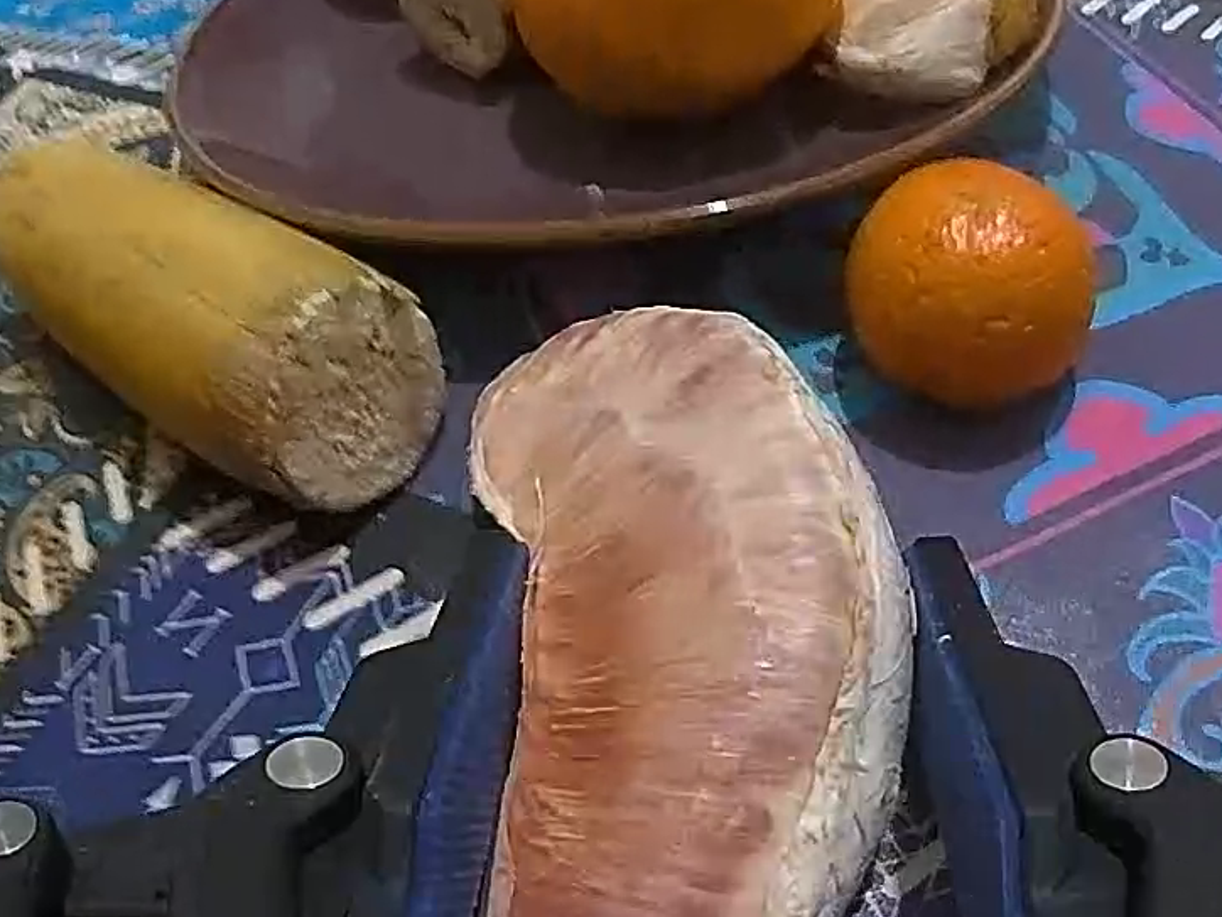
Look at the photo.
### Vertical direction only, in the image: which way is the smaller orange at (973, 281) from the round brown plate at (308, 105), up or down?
down

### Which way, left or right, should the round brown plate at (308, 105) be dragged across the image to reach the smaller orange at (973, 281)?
right

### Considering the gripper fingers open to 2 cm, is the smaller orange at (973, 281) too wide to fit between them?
yes

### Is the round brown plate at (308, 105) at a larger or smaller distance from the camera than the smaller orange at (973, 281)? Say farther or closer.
farther

